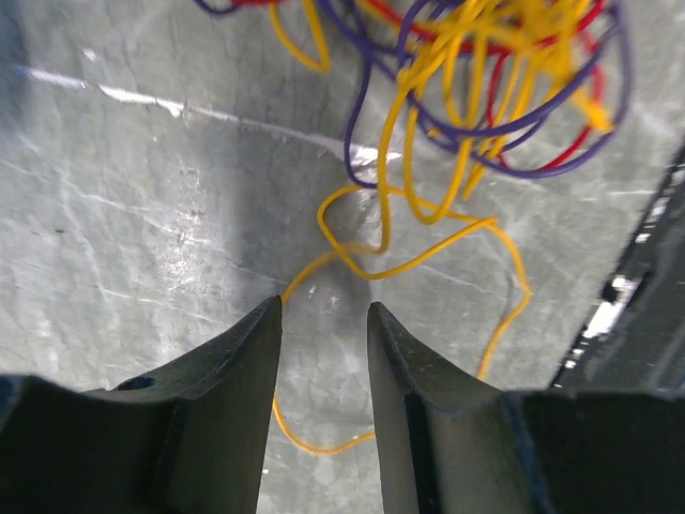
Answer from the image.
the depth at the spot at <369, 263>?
About 15.2 cm

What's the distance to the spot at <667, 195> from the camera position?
About 15.5 cm

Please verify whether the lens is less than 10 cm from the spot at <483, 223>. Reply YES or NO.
NO

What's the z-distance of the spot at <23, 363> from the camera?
About 15.2 cm

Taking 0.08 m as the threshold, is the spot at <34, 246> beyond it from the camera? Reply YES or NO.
YES

